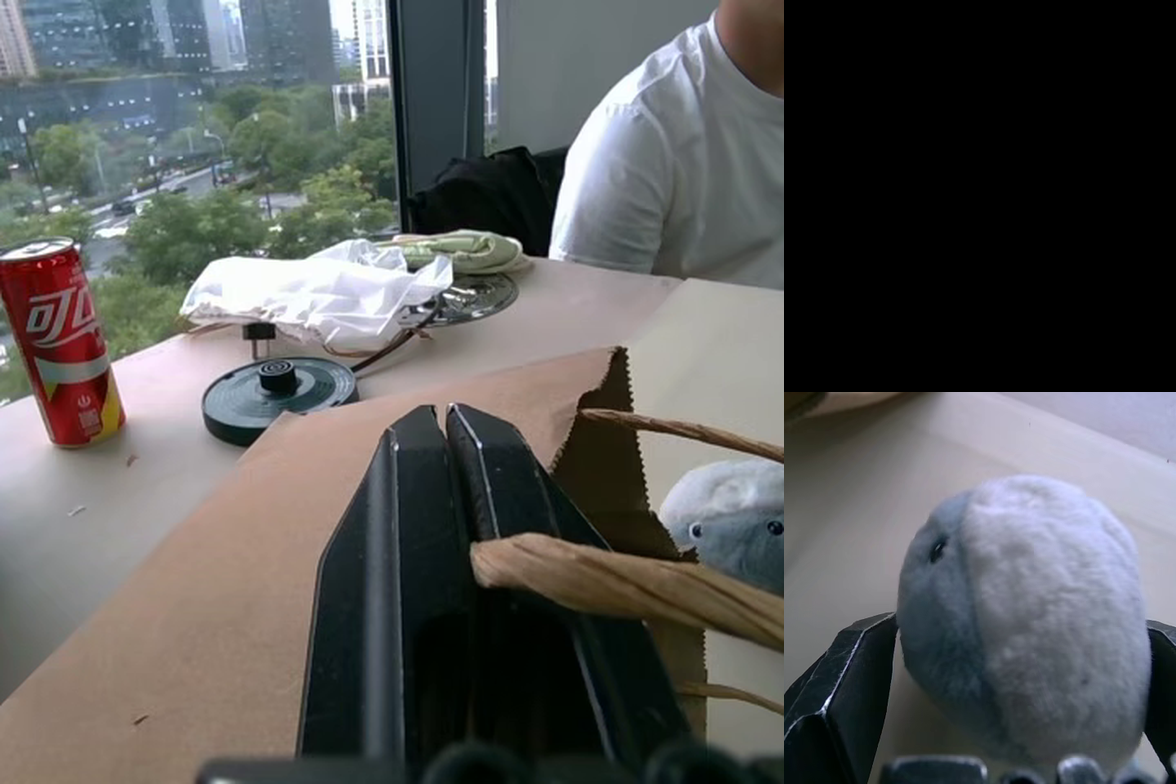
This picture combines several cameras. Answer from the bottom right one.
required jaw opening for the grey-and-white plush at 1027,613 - 59 mm
